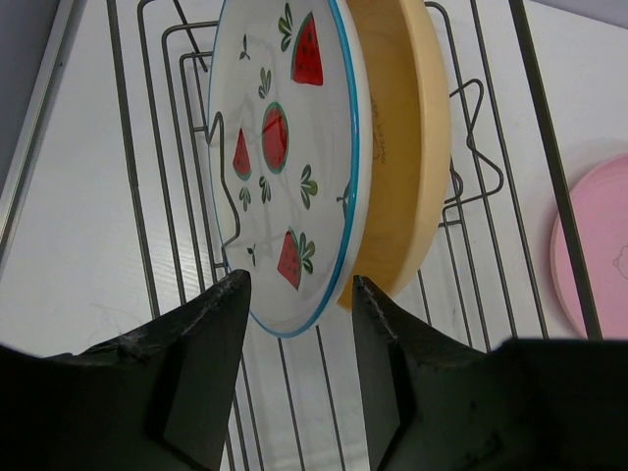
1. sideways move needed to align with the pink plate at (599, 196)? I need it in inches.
right: 10.6
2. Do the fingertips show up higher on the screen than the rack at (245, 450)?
yes
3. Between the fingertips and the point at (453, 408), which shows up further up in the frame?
the fingertips
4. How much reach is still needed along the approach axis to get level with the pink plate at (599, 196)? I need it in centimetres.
17.5
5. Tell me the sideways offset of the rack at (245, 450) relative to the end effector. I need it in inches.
left: 1.9
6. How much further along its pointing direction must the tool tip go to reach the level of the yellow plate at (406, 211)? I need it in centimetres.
2.7
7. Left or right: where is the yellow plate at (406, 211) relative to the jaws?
right
